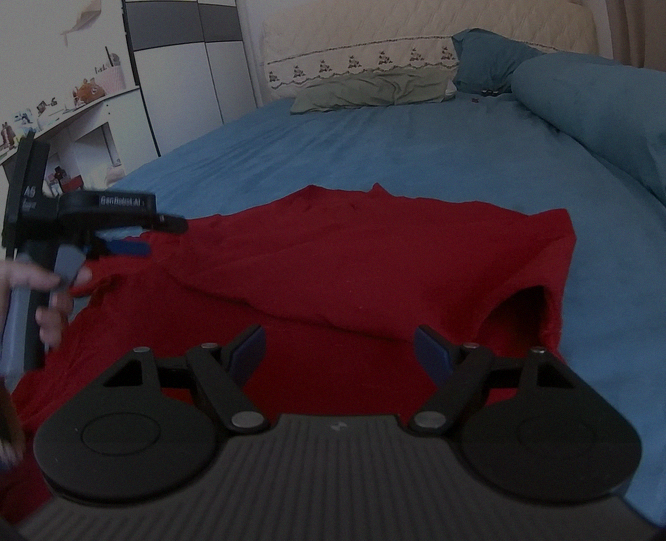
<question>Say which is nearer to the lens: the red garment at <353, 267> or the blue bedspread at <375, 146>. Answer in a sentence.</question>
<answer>The red garment sits closer.</answer>
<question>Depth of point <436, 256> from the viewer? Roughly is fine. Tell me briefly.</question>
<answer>Approximately 23cm.</answer>
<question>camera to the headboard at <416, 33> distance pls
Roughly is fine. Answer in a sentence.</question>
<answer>That's 115cm.</answer>
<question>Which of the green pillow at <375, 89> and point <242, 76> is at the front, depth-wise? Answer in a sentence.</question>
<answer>It looks like the green pillow at <375, 89> is nearer.</answer>
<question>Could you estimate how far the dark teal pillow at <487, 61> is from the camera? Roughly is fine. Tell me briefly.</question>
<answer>Maybe 100cm.</answer>
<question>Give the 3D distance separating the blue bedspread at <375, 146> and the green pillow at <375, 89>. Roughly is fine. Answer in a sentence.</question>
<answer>My estimate is 65cm.</answer>
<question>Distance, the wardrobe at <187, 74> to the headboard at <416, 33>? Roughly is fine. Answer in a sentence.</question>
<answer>They're about 111cm apart.</answer>
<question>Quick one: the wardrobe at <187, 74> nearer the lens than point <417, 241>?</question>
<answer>nope</answer>
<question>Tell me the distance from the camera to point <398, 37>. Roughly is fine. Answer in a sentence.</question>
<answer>That's 119cm.</answer>
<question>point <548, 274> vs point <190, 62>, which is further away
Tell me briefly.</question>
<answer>Looks like point <190, 62>.</answer>
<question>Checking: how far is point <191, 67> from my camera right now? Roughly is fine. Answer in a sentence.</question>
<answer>Point <191, 67> sits about 116cm away.</answer>
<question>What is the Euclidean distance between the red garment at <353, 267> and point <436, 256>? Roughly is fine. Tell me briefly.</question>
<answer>~6cm</answer>
